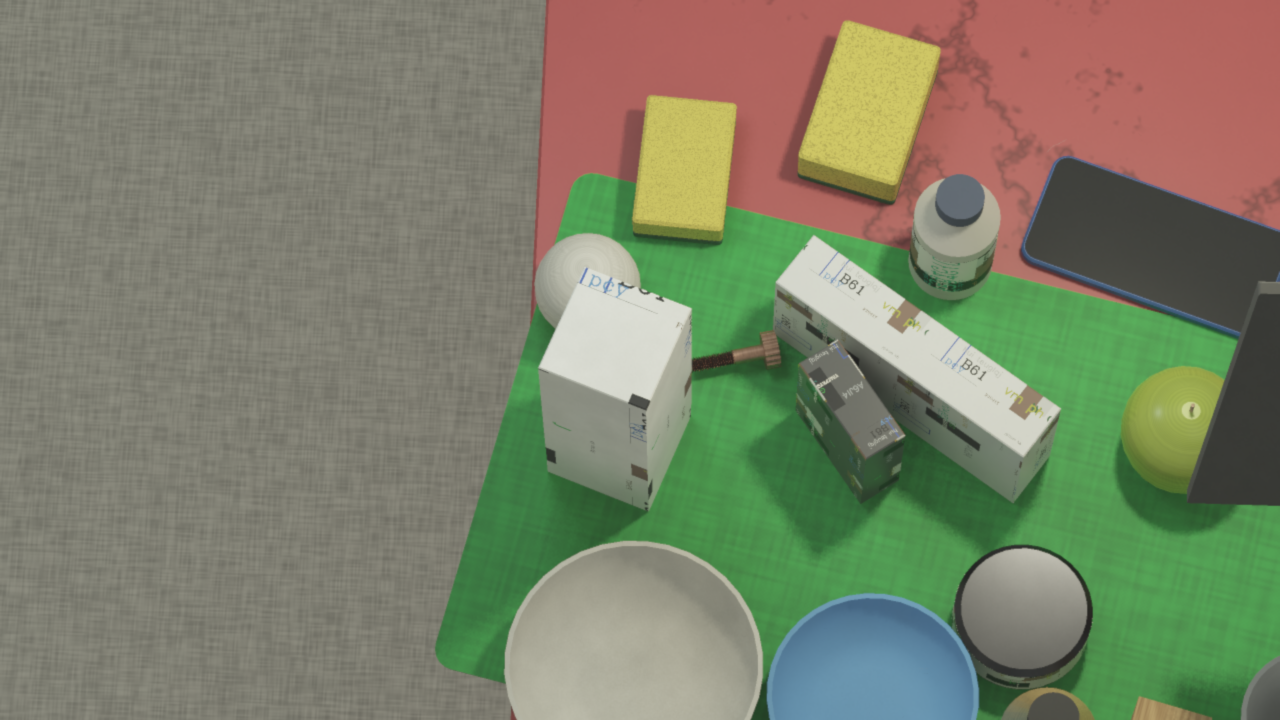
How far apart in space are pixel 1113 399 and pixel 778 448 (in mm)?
214

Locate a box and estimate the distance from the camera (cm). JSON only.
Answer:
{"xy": [616, 388], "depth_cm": 256.9}

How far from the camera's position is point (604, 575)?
271.0 cm

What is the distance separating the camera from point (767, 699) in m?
2.671

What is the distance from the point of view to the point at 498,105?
3.862 m

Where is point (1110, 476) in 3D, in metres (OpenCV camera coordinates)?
(0.295, 0.073, 2.750)

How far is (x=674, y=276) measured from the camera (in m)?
2.799

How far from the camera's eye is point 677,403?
2.684m

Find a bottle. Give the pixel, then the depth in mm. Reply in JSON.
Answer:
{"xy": [954, 237], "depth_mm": 2712}

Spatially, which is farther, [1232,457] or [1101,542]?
[1101,542]

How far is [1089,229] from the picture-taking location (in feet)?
9.181

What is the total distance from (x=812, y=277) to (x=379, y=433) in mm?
1114

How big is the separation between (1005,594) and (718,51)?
1.374ft

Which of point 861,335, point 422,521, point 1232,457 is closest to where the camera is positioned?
point 1232,457

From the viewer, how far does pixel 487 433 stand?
3758 mm

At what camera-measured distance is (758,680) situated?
2667mm

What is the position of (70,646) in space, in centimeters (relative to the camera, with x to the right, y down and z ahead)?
(-47.9, 24.1, 369.7)

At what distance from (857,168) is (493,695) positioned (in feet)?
3.329

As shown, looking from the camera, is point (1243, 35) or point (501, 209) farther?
point (501, 209)
